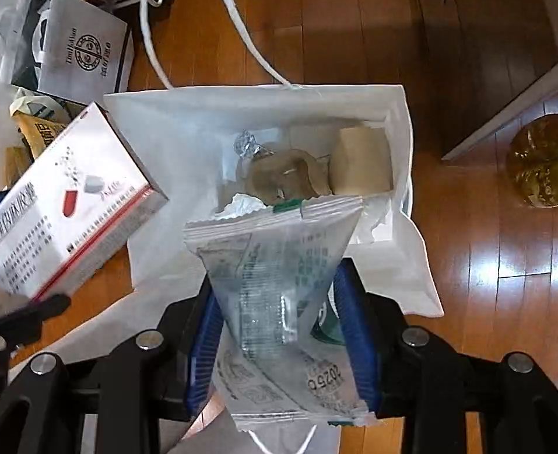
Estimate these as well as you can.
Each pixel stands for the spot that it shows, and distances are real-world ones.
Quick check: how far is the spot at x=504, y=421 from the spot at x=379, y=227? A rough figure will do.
42 centimeters
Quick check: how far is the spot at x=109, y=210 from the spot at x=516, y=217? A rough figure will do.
77 centimeters
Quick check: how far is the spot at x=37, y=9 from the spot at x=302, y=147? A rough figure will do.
69 centimeters
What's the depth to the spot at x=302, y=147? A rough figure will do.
47 centimeters
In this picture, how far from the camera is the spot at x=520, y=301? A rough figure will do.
66 centimeters
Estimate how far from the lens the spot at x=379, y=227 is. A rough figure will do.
46 centimeters
